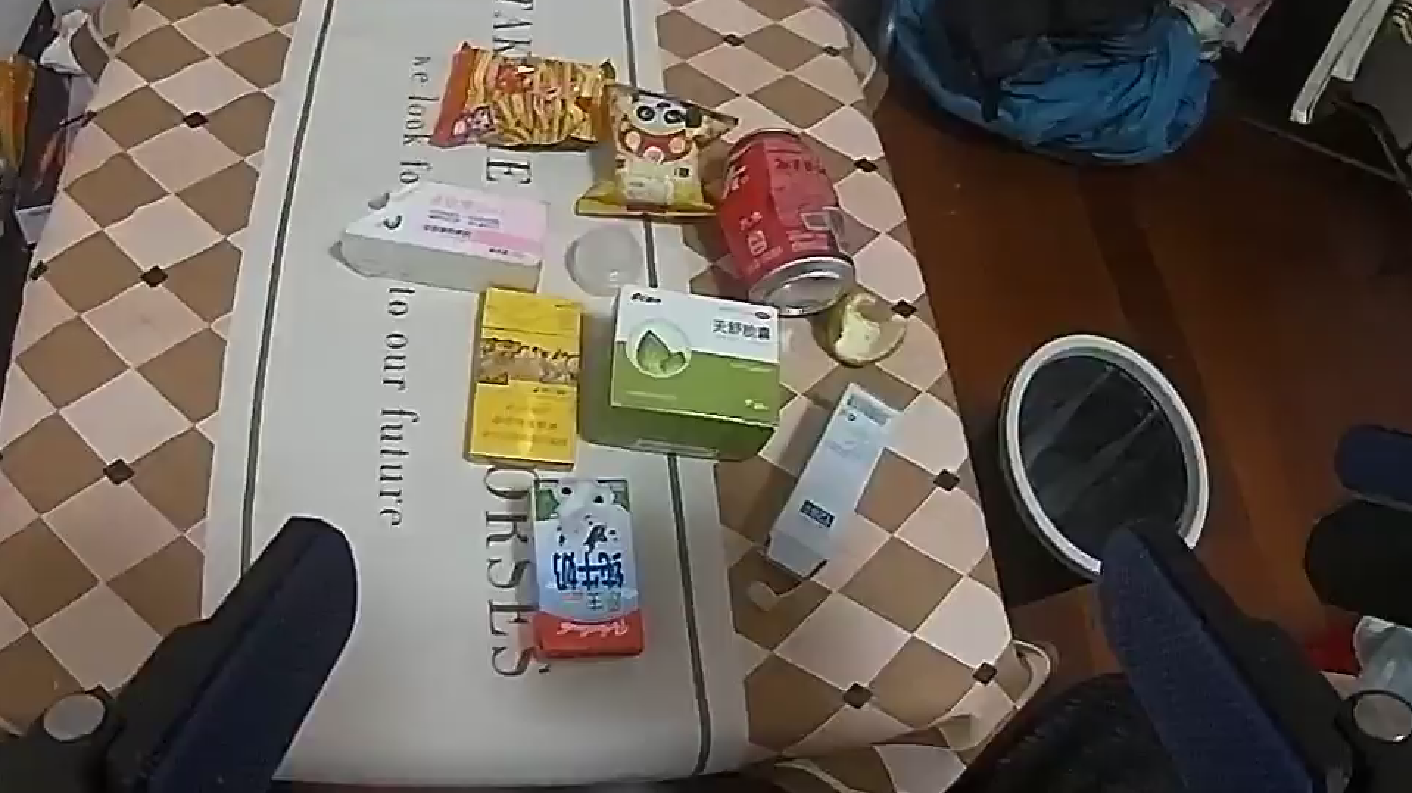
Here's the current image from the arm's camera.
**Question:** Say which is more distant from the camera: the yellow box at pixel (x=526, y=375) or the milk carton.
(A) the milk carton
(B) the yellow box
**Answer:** (B) the yellow box

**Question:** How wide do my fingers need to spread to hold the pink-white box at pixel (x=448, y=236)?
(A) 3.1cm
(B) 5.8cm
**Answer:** (B) 5.8cm

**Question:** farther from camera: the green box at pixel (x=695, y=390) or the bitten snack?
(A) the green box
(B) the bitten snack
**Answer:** (B) the bitten snack

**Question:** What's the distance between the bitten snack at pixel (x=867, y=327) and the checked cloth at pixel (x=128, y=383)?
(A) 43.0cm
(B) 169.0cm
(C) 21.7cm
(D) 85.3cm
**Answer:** (A) 43.0cm

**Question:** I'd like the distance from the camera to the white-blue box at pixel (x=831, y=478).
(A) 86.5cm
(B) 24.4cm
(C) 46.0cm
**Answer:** (C) 46.0cm

